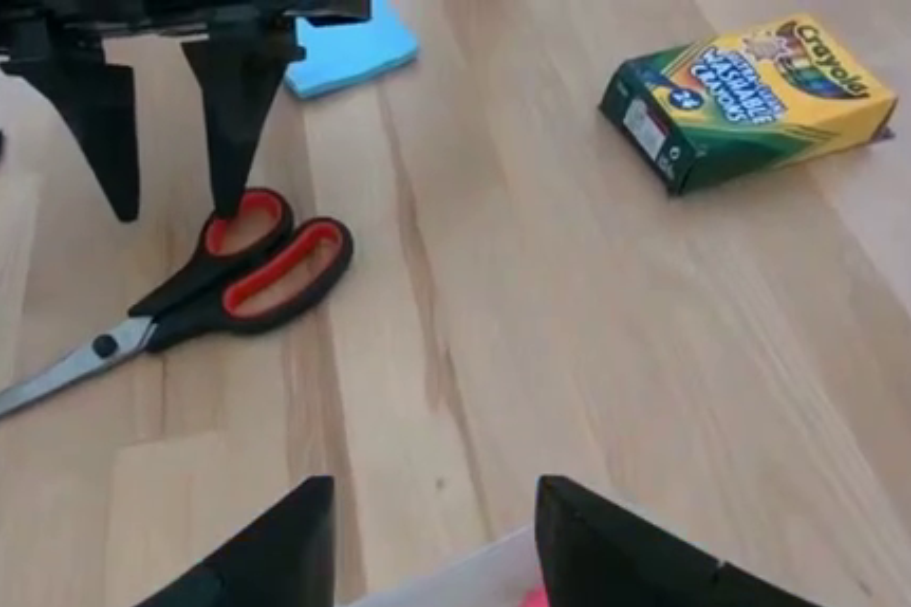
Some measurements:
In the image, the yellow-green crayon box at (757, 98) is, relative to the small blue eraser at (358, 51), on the right.
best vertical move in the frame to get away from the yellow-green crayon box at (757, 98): down
